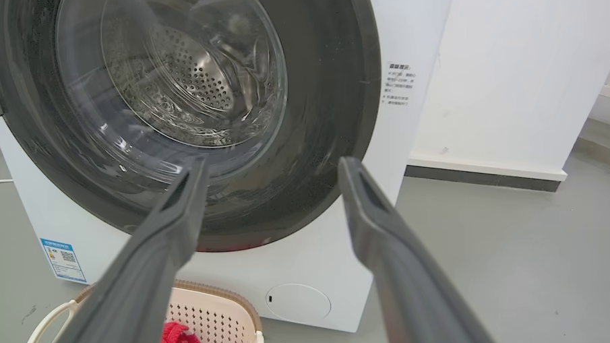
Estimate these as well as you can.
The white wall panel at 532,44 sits 0.889 meters from the camera.
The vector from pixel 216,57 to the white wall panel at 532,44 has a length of 0.862 meters.
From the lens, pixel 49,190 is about 0.513 meters away.
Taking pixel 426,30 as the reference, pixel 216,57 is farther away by 0.067 meters.
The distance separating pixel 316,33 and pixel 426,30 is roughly 0.116 meters.
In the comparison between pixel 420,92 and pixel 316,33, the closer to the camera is pixel 316,33.
